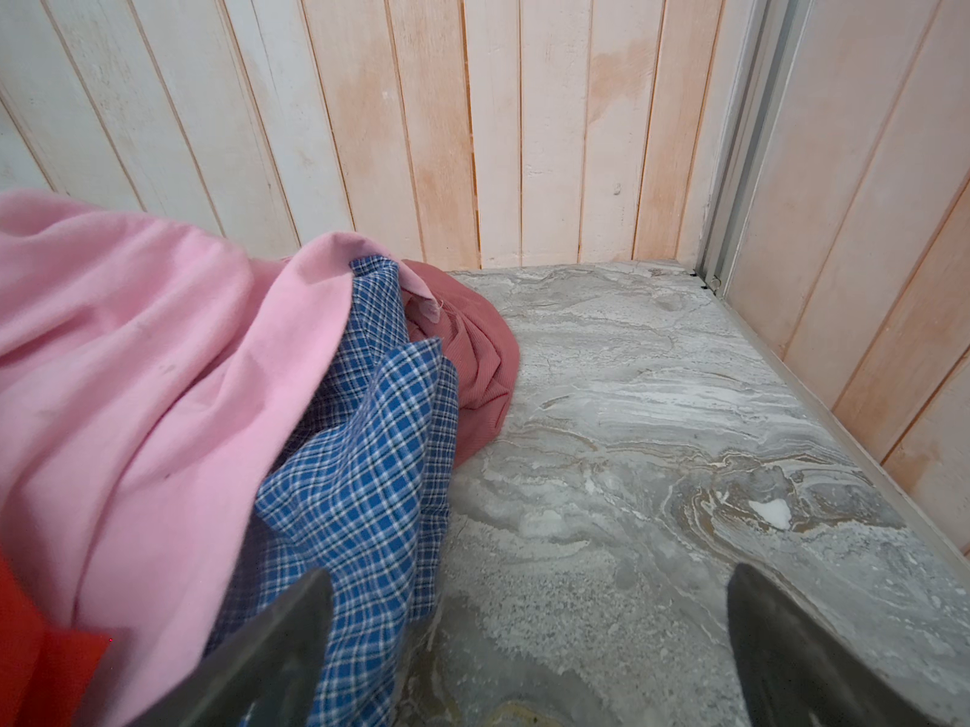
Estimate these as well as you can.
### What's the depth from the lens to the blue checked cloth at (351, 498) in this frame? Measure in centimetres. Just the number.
13.1

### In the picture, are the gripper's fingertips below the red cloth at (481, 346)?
yes

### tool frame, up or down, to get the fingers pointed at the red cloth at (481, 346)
down

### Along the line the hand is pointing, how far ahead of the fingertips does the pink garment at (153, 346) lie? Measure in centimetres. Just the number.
9.8

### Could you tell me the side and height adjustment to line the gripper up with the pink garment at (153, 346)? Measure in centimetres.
left by 16.0; up by 1.2

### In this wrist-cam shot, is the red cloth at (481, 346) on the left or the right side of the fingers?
left

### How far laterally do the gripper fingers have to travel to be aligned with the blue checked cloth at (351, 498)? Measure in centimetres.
left by 5.6

